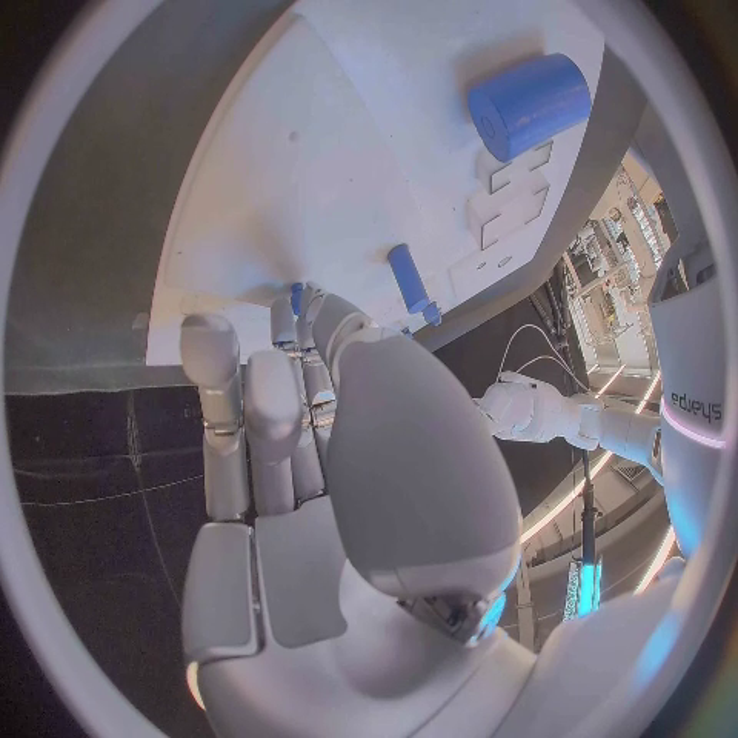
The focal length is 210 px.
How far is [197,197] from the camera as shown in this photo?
6.2cm

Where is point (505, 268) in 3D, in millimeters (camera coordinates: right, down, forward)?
(229, -129, 271)

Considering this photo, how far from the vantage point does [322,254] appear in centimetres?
13.4

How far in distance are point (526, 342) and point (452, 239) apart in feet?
2.31

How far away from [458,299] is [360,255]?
241mm

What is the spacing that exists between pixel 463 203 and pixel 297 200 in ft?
0.40

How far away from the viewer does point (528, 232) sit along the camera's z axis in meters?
0.19

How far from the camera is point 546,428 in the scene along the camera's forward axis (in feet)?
1.01

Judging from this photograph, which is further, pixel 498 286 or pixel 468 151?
pixel 498 286

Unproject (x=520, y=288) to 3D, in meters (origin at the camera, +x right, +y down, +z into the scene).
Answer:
(0.431, -0.176, 0.452)

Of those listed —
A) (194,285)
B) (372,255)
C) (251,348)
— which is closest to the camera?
(194,285)

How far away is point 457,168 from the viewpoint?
0.10 meters

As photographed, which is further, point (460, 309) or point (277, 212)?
point (460, 309)

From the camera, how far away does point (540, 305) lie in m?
0.59

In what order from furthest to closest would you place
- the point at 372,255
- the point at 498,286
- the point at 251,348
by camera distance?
the point at 498,286 > the point at 251,348 > the point at 372,255

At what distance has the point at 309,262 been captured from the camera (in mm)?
135

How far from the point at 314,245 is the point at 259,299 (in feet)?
0.18

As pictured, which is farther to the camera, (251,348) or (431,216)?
(251,348)

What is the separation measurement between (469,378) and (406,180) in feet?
2.50

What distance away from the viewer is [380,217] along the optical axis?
12.2 cm

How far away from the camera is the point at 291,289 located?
0.15 metres

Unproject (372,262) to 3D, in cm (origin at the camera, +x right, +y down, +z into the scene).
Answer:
(0.9, -7.0, 16.2)

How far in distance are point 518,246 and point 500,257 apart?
35 millimetres
